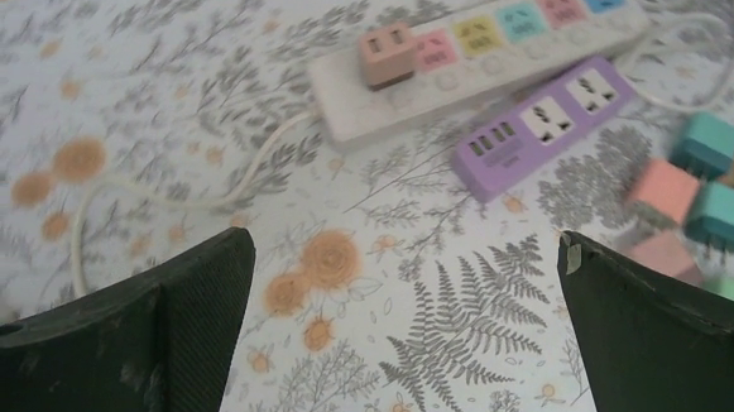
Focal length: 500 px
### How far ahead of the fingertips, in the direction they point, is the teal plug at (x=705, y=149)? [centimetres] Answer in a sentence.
To be level with the teal plug at (x=705, y=149), the gripper must still advance 19.7 centimetres.

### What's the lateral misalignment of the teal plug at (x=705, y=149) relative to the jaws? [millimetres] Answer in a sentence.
I need to move sideways to line up with the teal plug at (x=705, y=149), and the move is 246 millimetres to the right.

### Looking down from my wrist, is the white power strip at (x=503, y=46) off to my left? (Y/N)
N

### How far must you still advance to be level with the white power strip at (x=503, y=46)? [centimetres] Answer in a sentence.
Measured along the approach axis, the fingertips are short of the white power strip at (x=503, y=46) by 27.5 centimetres.

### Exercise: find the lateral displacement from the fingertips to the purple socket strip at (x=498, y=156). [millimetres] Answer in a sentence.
The TCP must translate sideways to align with the purple socket strip at (x=498, y=156), by 73 millimetres to the right.

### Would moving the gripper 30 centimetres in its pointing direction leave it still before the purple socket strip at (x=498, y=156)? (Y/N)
N

